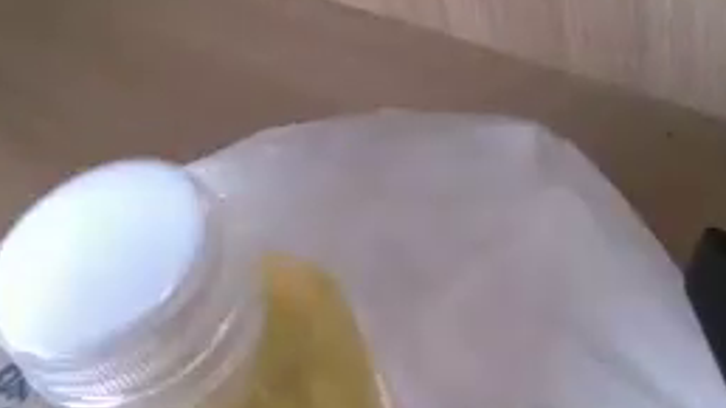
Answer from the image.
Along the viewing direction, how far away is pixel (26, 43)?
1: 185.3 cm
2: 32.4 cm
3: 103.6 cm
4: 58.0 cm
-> 4
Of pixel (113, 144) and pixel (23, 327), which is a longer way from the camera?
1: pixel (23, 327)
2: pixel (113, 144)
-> 2
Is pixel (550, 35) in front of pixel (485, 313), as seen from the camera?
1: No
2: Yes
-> 1
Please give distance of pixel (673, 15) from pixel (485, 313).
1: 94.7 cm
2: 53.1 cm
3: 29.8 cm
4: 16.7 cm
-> 4
